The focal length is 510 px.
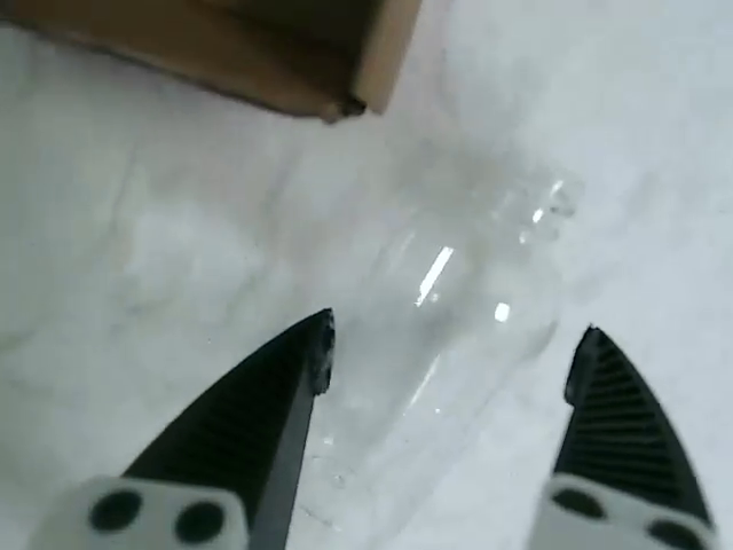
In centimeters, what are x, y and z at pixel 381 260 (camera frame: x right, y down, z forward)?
(0.1, -0.4, 15.5)

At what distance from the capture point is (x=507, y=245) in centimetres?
15.2

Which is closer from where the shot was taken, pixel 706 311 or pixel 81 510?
pixel 81 510

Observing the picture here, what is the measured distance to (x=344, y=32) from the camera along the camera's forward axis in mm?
121

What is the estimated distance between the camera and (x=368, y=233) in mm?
152

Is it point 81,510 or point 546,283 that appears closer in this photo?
point 81,510

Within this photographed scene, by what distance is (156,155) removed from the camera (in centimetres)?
14.4

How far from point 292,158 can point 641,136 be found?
9.4 centimetres

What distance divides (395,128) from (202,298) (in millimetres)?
79

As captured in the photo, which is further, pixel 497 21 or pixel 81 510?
pixel 497 21

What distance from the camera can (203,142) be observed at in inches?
5.61

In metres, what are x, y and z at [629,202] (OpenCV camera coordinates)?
(0.071, -0.021, 0.146)

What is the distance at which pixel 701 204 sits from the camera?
146mm

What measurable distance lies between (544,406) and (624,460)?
9.6cm

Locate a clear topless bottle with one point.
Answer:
(481, 264)

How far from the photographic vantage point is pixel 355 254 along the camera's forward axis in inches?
6.09

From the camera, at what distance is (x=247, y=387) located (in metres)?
0.108

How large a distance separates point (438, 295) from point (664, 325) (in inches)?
2.89
